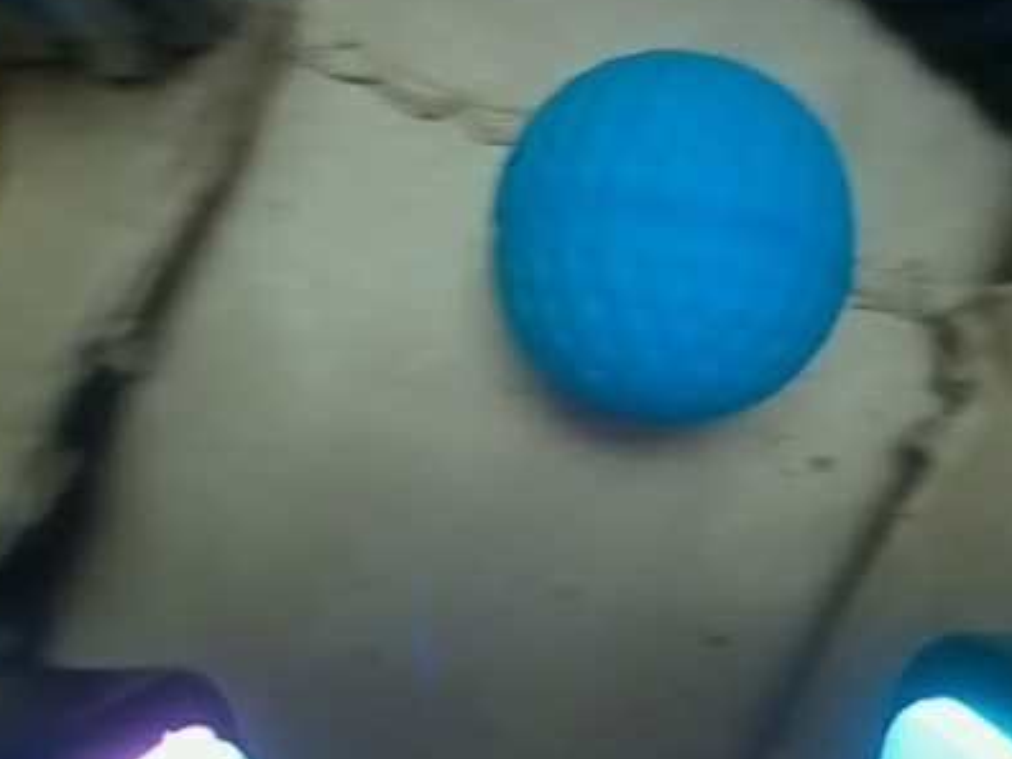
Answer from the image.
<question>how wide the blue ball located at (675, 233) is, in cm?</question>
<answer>4 centimeters</answer>
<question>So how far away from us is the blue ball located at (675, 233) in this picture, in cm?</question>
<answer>9 centimeters</answer>
